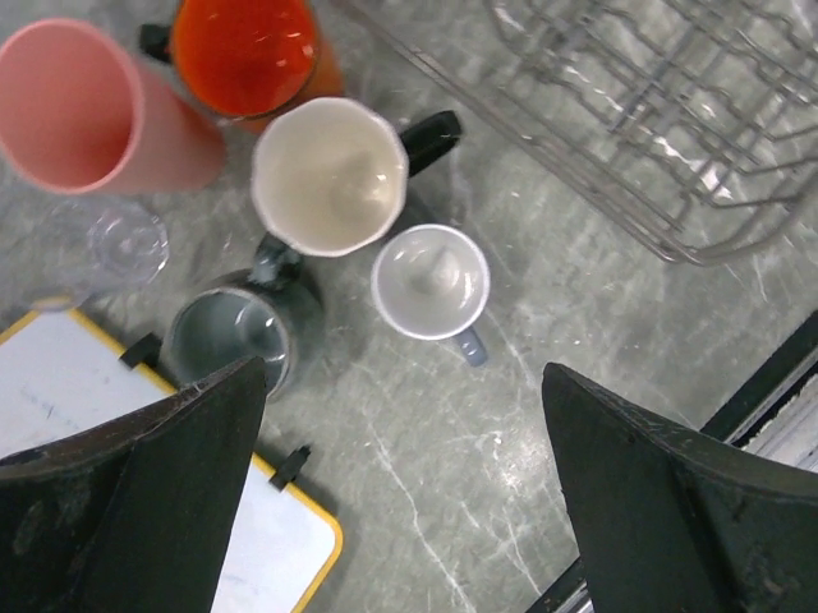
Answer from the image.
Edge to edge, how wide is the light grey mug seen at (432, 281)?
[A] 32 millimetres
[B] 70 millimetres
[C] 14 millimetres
B

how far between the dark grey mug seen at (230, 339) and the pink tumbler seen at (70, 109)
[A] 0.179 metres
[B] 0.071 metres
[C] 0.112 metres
A

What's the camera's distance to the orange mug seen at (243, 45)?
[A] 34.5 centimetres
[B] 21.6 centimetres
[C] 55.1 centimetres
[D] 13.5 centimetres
A

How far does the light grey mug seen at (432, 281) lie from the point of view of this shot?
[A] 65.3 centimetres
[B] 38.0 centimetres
B

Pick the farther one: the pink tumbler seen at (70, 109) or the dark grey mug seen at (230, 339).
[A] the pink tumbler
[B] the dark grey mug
B

